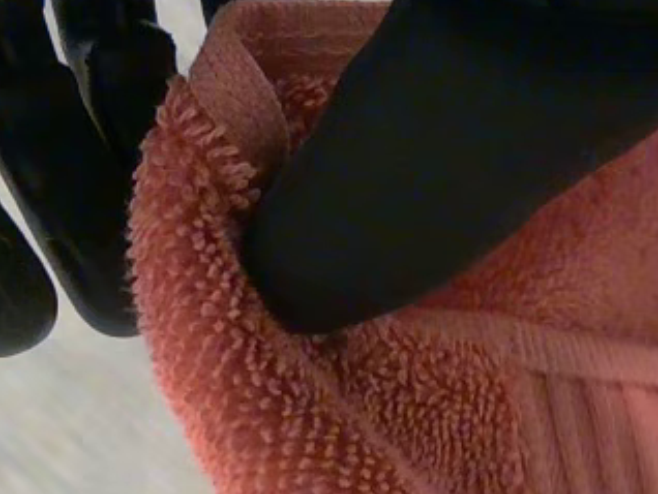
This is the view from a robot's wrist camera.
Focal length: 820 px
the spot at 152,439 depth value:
67.3 cm
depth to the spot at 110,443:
66.1 cm
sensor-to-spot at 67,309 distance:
66.4 cm
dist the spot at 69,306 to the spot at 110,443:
12.2 cm
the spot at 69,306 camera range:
66.4 cm
